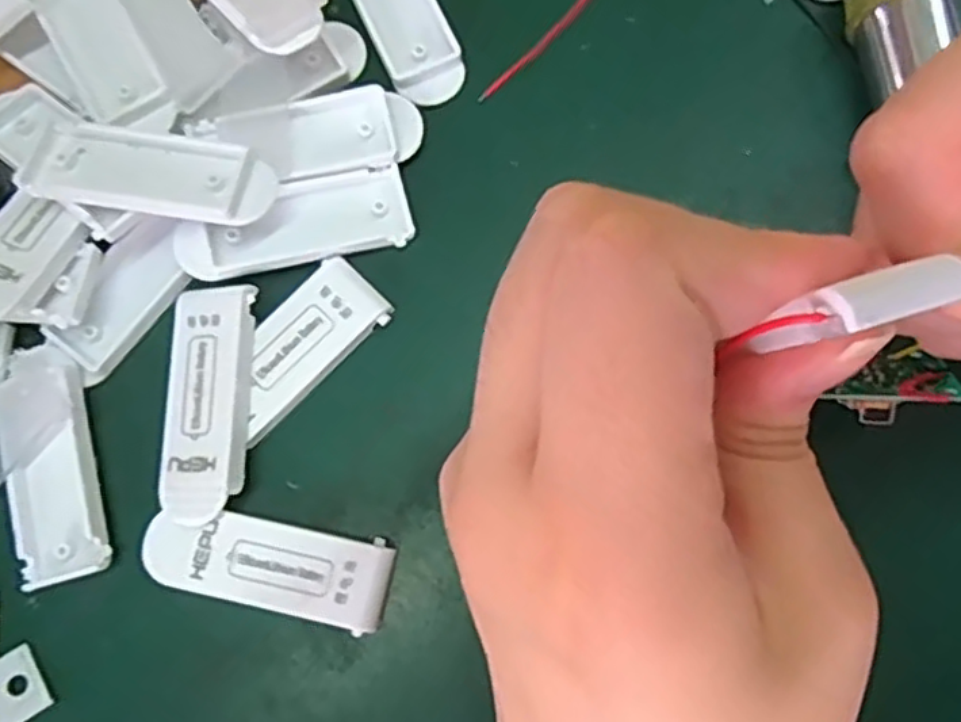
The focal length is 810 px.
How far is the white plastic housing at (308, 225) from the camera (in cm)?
20.4
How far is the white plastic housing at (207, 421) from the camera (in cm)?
19.5
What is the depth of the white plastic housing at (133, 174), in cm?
19.5
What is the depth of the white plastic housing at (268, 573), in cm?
19.0
